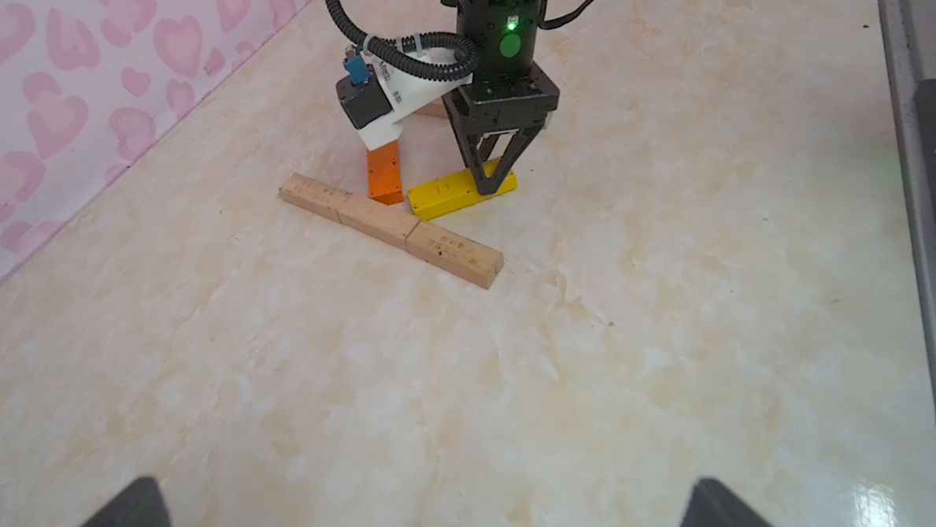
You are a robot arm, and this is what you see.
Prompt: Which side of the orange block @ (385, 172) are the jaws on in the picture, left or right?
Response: Right.

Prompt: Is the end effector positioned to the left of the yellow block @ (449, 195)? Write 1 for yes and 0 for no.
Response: 1

